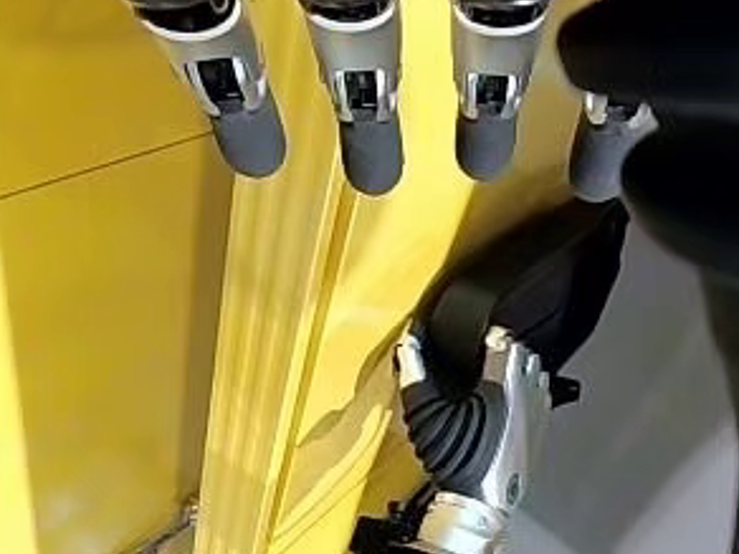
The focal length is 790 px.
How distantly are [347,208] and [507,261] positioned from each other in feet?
0.49

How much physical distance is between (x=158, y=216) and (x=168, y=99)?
11.2cm

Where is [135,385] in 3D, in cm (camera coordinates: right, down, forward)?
(-24.7, 11.7, 84.6)

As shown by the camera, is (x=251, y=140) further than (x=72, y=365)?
No

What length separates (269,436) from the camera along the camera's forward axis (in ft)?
1.10

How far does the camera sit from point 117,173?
680 millimetres

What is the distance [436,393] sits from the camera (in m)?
0.37

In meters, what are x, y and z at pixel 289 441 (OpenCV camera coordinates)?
(-0.035, 0.073, 0.346)

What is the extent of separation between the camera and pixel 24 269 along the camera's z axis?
0.66 m

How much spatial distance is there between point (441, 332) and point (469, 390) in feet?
0.10

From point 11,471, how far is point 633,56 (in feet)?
2.73

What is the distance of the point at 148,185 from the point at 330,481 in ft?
1.27

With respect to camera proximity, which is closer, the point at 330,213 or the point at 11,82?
the point at 330,213

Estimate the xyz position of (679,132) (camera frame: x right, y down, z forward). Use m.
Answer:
(0.025, -0.012, 0.065)

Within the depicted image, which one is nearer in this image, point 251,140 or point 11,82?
point 251,140

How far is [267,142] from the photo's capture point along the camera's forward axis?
16.8 cm

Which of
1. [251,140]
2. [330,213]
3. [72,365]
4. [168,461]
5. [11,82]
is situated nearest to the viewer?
[251,140]

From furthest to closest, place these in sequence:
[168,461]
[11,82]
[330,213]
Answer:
[168,461]
[11,82]
[330,213]

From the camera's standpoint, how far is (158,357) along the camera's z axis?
852mm

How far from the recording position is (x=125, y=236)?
723 millimetres

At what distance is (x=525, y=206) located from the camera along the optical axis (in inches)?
16.32

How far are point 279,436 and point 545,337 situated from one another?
0.17m

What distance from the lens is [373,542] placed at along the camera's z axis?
14.91 inches
